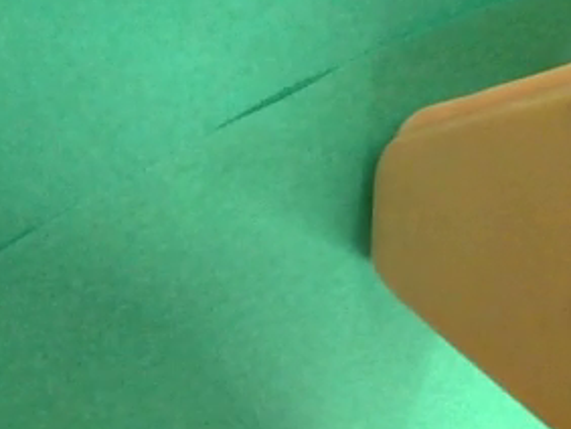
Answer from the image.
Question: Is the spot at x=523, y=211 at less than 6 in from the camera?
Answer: yes

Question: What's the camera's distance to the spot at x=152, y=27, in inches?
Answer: Around 2.6 in.

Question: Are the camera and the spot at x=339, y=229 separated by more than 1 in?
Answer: yes

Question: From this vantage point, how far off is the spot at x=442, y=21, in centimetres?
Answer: The depth is 8.4 cm.

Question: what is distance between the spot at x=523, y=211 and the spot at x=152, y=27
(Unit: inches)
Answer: The distance is about 1.3 in.

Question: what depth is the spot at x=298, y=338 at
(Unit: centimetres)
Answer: The depth is 8.2 cm.

